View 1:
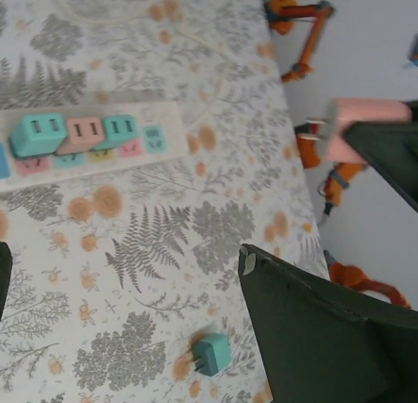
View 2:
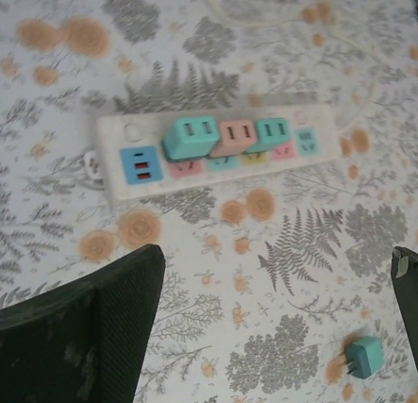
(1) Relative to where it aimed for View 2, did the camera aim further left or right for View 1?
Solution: right
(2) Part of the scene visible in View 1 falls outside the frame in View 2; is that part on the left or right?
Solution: right
